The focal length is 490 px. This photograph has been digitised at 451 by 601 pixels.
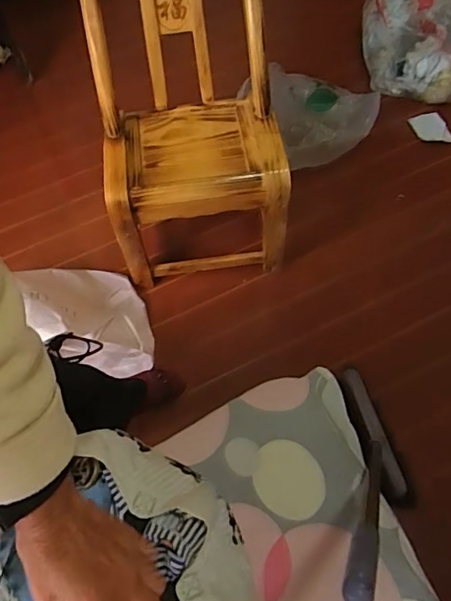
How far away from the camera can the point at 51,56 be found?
1554 millimetres

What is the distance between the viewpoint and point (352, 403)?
1.007 m

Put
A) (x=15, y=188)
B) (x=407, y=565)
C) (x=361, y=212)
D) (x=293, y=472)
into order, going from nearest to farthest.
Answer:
1. (x=407, y=565)
2. (x=293, y=472)
3. (x=361, y=212)
4. (x=15, y=188)

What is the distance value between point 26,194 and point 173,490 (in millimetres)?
1227

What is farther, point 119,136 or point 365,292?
point 365,292

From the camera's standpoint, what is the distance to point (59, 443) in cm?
36.3

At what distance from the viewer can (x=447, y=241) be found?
4.078ft

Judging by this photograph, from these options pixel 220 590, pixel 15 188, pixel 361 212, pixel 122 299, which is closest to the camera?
pixel 220 590

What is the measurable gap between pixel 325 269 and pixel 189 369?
423 mm

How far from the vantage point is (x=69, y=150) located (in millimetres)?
1473

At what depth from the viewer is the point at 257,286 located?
4.100ft

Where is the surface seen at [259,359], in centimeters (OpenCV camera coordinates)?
(7.7, 13.3, 117.3)

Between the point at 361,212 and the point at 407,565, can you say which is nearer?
the point at 407,565

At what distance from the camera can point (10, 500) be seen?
0.347 meters

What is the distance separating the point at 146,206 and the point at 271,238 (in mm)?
296

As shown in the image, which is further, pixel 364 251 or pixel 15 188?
pixel 15 188

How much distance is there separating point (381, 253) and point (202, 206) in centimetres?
50.8

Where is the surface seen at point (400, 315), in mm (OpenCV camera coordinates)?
(406, 29, 1185)

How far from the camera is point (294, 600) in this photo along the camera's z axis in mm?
639

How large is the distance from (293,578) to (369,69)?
1323mm

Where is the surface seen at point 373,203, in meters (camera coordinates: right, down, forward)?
(0.395, -0.264, 1.335)

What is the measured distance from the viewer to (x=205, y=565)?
46.6 centimetres

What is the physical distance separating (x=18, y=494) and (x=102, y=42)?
0.839 metres
